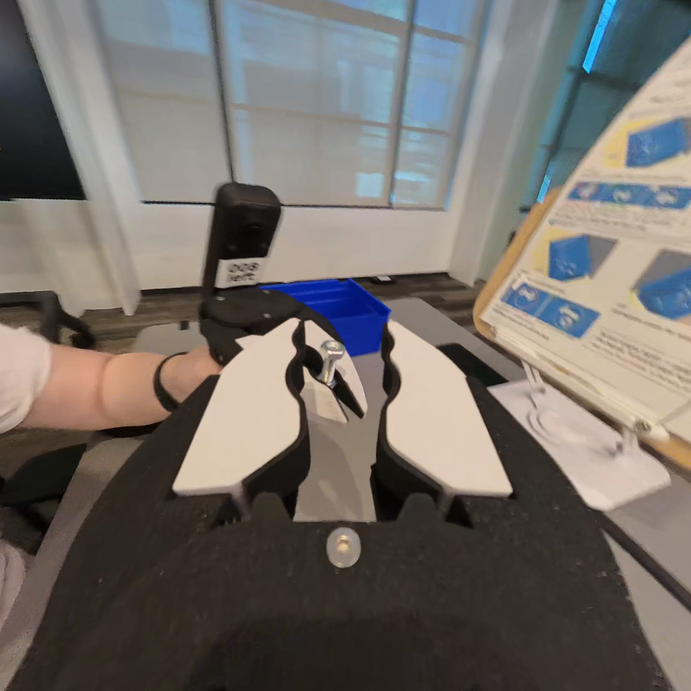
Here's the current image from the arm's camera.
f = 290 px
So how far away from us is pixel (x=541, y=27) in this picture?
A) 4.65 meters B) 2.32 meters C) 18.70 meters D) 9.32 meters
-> B)
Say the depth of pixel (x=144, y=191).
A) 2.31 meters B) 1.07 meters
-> A)
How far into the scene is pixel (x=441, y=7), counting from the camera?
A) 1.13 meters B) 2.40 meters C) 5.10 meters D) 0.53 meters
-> B)
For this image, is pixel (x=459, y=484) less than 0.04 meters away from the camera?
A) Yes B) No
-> B)
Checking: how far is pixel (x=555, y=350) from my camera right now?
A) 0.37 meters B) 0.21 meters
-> A)
